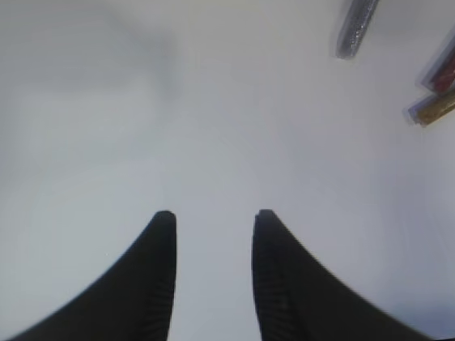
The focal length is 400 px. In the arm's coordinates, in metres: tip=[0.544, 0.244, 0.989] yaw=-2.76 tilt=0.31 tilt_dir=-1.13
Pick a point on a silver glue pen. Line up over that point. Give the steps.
Silver glue pen: at (366, 3)
Where the gripper would land: (216, 160)
Error right in the image ≈ 0.120 m
Error up in the image ≈ 0.130 m
Image right, in the arm's axes = (cos(yaw), sin(yaw)) = (cos(-2.76), sin(-2.76)) = (-0.928, -0.372)
Image up, in the arm's axes = (-sin(yaw), cos(yaw)) = (0.372, -0.928)
Move = error right × image right + error up × image up = 0.120 × (-0.928, -0.372) + 0.130 × (0.372, -0.928) = (-0.063, -0.165) m
Target = tip + move = (0.544, 0.244) + (-0.063, -0.165) = (0.481, 0.079) m
Length of the move = √((-0.063)² + (-0.165)²) = 0.177 m
Lined up to begin with (within 0.02 m)? 0.177 ≥ 0.02, so no
